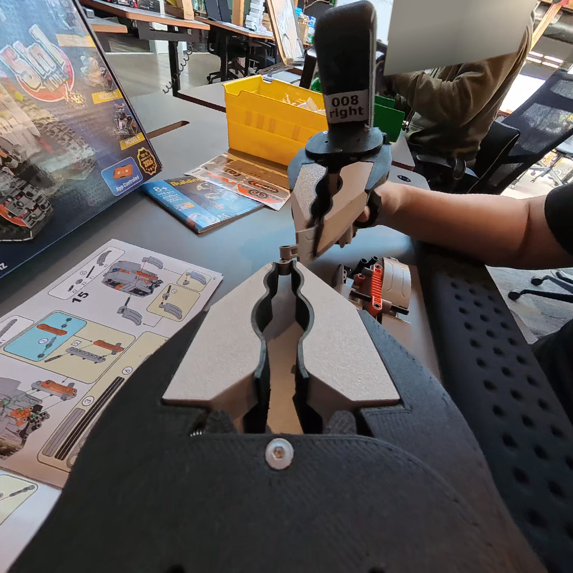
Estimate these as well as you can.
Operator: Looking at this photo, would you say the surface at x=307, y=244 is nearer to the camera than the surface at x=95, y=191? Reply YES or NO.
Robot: YES.
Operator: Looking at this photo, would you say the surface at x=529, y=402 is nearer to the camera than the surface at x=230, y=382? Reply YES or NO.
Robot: NO.
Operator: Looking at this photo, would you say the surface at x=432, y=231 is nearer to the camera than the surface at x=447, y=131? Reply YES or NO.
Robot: YES.
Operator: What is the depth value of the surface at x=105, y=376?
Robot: 6 in.
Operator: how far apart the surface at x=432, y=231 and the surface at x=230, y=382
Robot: 14 in.
